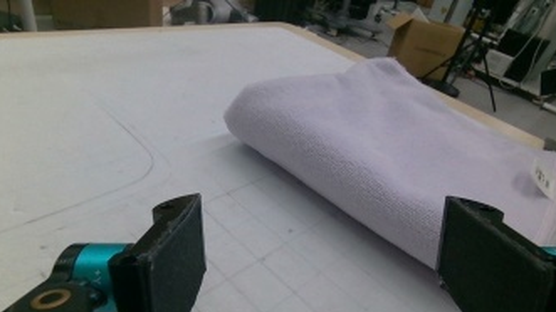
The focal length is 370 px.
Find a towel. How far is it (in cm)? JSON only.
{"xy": [355, 128], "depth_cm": 22.8}
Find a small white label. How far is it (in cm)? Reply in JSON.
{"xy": [543, 178], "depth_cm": 21.3}
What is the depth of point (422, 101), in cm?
29.3
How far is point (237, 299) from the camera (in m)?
0.158
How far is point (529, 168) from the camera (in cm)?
23.2
